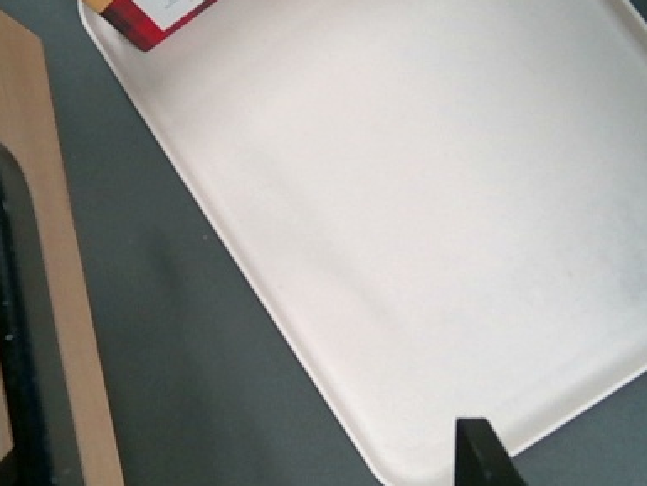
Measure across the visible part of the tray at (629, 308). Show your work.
True size: about 27.0 cm
Edges: (241, 268), (636, 12)
Apparent size = sqrt((636 - 241)^2 + (268 - 12)^2) = 471 px
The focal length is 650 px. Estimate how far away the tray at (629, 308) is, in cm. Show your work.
Depth = focal length * true size / apparent size = 650 * 27.0 / 471 = 37.3 cm
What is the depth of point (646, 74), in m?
0.366
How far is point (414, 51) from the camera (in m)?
0.383
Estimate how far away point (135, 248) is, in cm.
39.8
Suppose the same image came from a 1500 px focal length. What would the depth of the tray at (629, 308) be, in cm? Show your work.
Depth = focal length * true size / apparent size = 1500 * 27.0 / 471 = 86.0 cm
